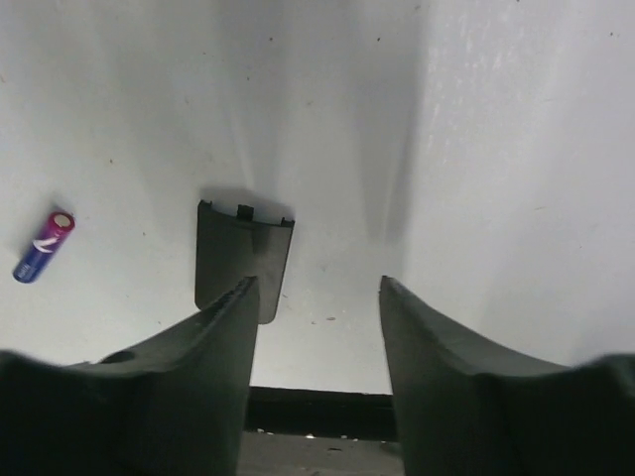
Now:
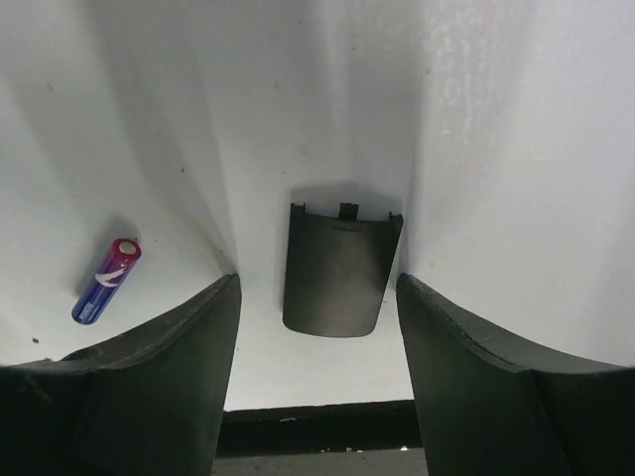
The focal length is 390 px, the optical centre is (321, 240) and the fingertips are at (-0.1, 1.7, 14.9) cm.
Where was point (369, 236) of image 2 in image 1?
[265, 236]
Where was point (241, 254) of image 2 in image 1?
[160, 238]
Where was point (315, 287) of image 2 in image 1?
[222, 276]
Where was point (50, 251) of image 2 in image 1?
out of view
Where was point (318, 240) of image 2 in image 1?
[223, 235]
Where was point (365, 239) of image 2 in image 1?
[262, 239]
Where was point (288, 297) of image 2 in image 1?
[199, 281]
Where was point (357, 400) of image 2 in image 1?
[266, 384]
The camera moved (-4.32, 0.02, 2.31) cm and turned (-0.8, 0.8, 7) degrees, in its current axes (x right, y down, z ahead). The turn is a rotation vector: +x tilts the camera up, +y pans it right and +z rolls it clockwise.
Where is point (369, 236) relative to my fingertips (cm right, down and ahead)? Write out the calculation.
Same point in image 1: (265, 236)
Lens distortion: small
Corrected for the turn = (265, 236) rotated by (0.8, -0.8, -7) degrees = (259, 238)
Disparity in x = 259 - 369 = -110 px
Pixels from centre = 259 - 321 = -62 px
Depth = (focal length * move right - pixels from centre * move ahead) / disparity = (390 * (-4.32) - (-62) * 2.31) / (-110) = (-1684.8 - (-143.22)) / (-110) = -1541.58 / (-110) = 14.0 cm
Right of the camera = (x - centre x) * depth / focal length = (369 - 321) * 14.0 / 390 = 1.7 cm
Down from the camera = (y - centre y) * depth / focal length = (236 - 240) * 14.0 / 390 = -0.1 cm
Offset = (right, down, depth) - fingertips = (1.7, -0.1, 14.0) - (-0.1, 1.7, 14.9) = (1.8, -1.8, -0.9) cm
If I closed now, would that point be between the fingertips? no
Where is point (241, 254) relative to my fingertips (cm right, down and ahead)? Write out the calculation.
Same point in image 1: (160, 238)
Lens distortion: small
Corrected for the turn = (160, 238) rotated by (0.8, -0.8, -7) degrees = (154, 253)
Disparity in x = 154 - 241 = -87 px
Pixels from centre = 154 - 321 = -167 px
Depth = (focal length * move right - pixels from centre * move ahead) / disparity = (390 * (-4.32) - (-167) * 2.31) / (-87) = (-1684.8 - (-385.77)) / (-87) = -1299.03 / (-87) = 14.9 cm
Right of the camera = (x - centre x) * depth / focal length = (241 - 321) * 14.9 / 390 = -3.1 cm
Down from the camera = (y - centre y) * depth / focal length = (254 - 240) * 14.9 / 390 = 0.5 cm
Offset = (right, down, depth) - fingertips = (-3.1, 0.5, 14.9) - (-0.1, 1.7, 14.9) = (-3.0, -1.2, 0.0) cm
If I closed now, would that point be between the fingertips? maybe
